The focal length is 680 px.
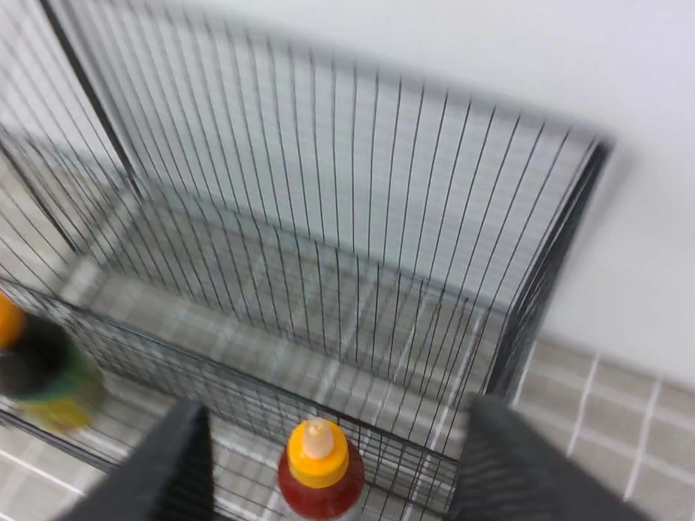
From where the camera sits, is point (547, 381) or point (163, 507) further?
point (547, 381)

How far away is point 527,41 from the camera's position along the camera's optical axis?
35.2 centimetres

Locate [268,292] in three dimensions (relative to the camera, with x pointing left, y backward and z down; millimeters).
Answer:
(72, -620, 29)

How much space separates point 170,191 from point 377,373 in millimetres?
278

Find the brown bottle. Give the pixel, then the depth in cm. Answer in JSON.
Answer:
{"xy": [26, 359], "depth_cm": 43.8}

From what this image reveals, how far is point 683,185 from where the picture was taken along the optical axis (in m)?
0.40

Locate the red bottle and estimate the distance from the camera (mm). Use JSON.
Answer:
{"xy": [320, 470], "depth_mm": 359}

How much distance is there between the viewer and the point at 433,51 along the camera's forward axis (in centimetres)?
38.0

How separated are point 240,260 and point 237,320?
0.06 metres

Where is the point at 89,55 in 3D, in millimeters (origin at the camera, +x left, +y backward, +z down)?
(194, -507, -154)

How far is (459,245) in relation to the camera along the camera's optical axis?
21.02 inches

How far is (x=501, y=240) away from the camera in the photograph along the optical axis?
50.5 cm

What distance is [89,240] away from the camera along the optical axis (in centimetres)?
65.1

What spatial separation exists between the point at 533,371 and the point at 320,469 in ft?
0.92

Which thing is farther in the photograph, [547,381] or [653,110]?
[547,381]

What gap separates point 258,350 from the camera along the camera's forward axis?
59.4 centimetres

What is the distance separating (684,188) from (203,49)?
307 mm

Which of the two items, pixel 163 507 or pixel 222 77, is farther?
pixel 222 77

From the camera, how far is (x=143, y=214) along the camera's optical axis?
665mm
